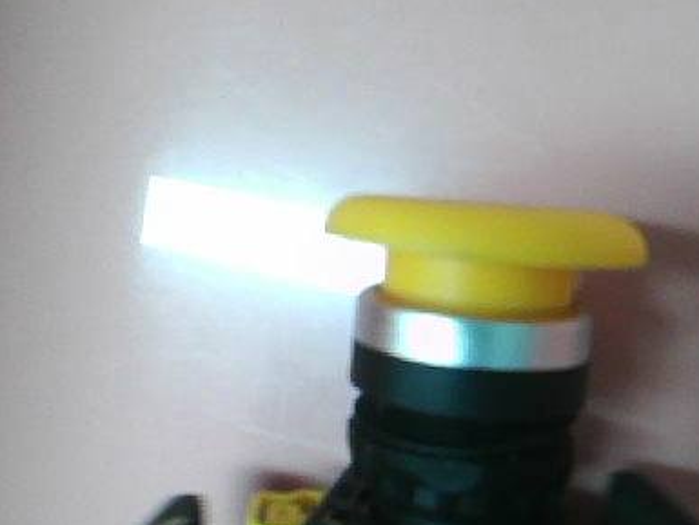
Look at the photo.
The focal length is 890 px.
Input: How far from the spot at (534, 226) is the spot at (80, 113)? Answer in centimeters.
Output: around 8.2 cm
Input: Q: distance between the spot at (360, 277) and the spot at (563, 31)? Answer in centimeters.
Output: around 4.7 cm
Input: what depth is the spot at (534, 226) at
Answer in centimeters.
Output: around 9.5 cm
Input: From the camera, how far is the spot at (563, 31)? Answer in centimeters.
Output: around 13.1 cm
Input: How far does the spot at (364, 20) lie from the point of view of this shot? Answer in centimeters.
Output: around 13.7 cm
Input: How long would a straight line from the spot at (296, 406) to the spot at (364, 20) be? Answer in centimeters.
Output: around 5.9 cm
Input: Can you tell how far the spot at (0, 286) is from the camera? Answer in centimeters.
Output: around 14.8 cm
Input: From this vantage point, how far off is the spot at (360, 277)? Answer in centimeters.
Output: around 13.7 cm
